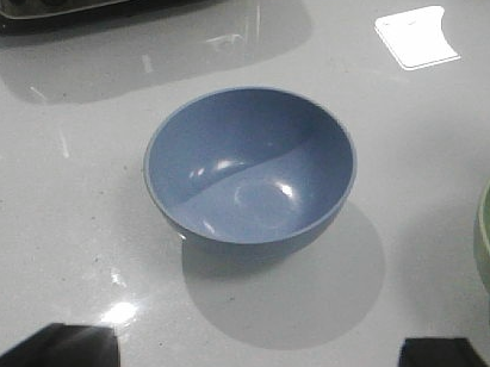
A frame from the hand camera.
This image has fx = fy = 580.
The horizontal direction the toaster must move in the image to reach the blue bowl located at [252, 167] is right.
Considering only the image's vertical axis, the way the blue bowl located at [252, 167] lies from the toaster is down.
